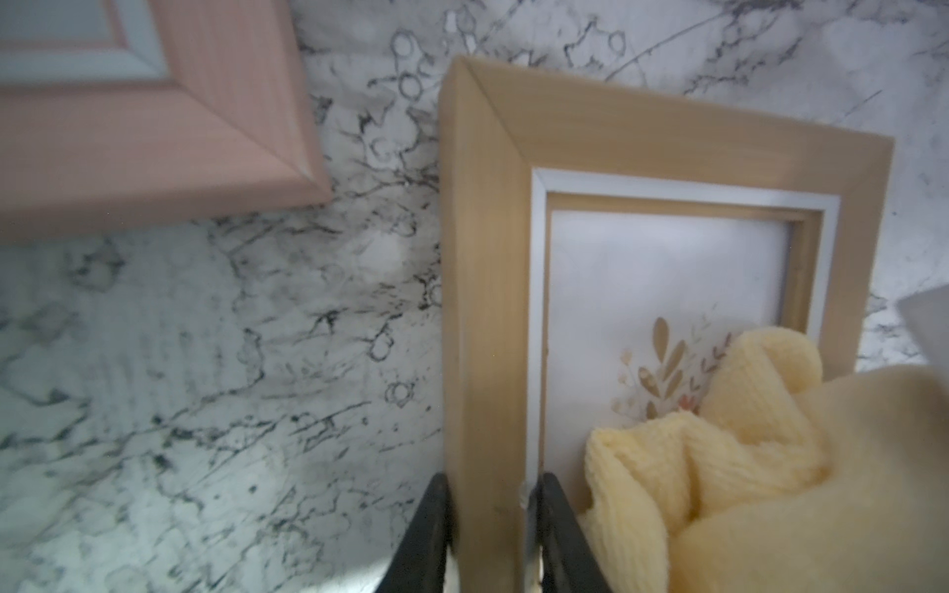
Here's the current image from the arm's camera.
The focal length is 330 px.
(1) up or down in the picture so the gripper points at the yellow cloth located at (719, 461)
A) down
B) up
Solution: B
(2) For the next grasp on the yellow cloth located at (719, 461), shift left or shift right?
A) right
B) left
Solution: A
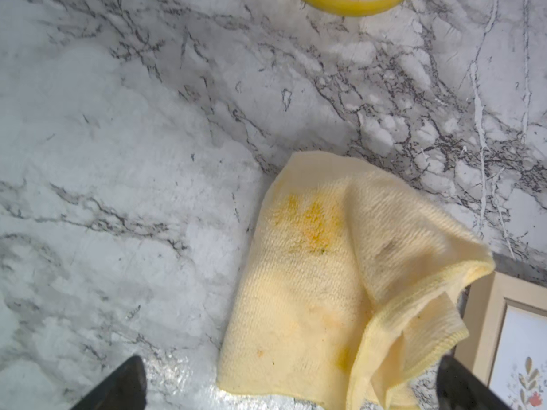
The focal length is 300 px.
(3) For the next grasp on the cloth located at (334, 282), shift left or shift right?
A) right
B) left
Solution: A
